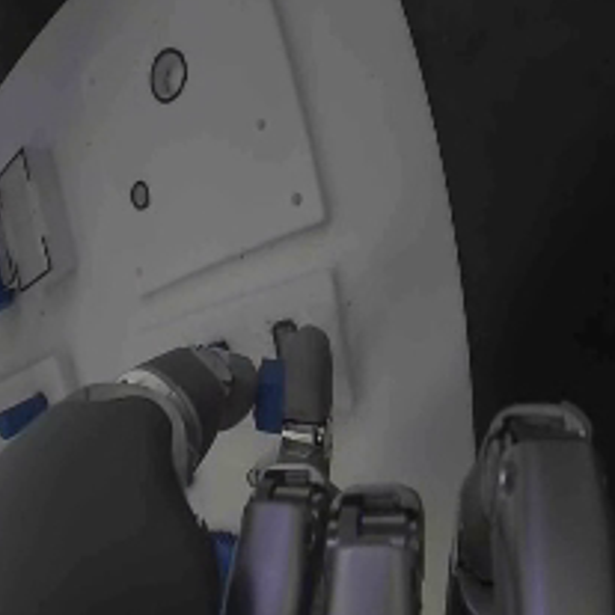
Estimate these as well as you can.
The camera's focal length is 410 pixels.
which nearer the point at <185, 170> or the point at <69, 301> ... the point at <185, 170>
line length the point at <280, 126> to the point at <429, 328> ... 3.6 in
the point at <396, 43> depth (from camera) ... 6.5 in
